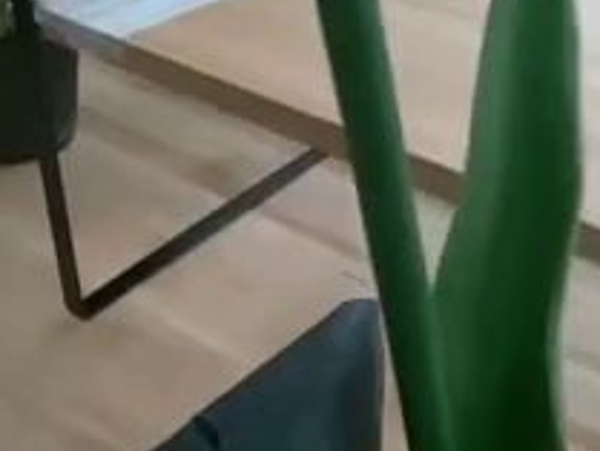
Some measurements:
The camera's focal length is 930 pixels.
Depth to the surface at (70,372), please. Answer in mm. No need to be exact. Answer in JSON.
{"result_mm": 402}

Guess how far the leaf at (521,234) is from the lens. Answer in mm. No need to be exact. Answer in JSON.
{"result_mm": 103}

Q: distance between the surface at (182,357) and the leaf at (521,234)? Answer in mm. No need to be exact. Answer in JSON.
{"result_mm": 318}

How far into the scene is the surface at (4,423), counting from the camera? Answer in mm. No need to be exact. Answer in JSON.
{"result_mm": 379}

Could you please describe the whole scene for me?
Two long green, leaf-like shapes fill much of the right side, close to the camera, and a dark blue-grey object with a pointed top rises from the bottom edge. Behind them, a light wooden surface with a bent dark leg stands over a pale wood-toned floor. A dark, rounded container that looks like a plant pot is partly visible at the upper left.

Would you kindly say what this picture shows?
It shows tall green, leaf-like shapes close to the camera, with a wooden surface on a bent dark leg and a light wood-toned floor behind them.

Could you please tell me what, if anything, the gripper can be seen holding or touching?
Nothing that can be clearly seen.

